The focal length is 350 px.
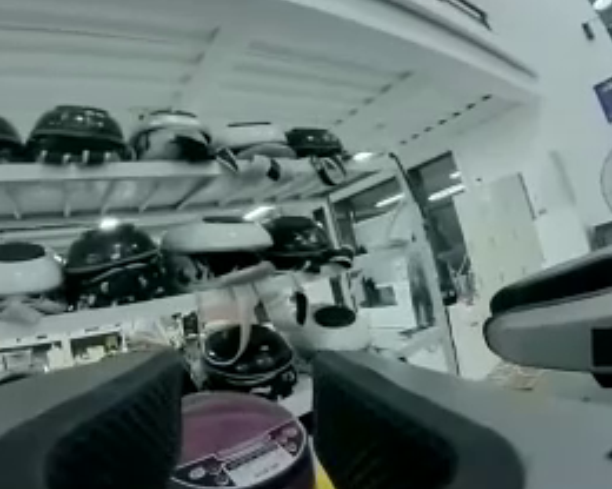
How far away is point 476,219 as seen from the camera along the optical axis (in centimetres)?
427.9

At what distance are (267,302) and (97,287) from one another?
1.707ft

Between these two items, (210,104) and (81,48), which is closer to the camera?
(81,48)

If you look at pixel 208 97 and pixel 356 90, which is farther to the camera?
pixel 356 90

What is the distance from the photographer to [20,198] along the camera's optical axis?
991 millimetres

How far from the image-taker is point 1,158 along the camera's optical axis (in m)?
0.730

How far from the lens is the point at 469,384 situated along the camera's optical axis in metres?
0.093

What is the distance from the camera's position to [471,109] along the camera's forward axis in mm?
4126

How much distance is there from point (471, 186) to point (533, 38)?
1985mm

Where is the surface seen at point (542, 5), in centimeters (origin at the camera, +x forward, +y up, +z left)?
(343.2, 272.9, -302.6)

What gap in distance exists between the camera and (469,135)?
434.8cm

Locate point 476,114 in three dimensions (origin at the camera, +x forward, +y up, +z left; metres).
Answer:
(4.168, 1.563, -2.194)

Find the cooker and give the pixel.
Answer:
(238, 476)

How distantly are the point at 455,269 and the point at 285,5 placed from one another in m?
4.235

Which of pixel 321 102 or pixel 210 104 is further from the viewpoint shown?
pixel 321 102

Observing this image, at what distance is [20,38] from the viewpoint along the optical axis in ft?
4.216

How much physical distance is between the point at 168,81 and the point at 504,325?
247.2 centimetres

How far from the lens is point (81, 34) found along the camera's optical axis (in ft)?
4.744
